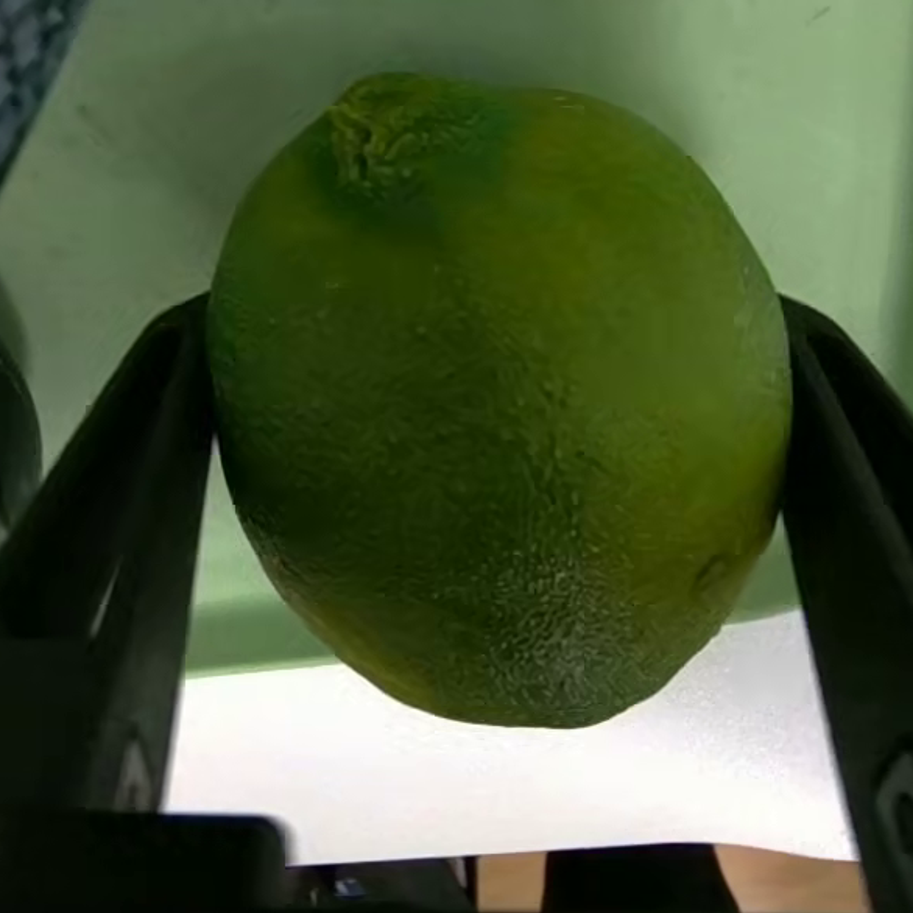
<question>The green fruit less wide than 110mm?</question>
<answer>yes</answer>
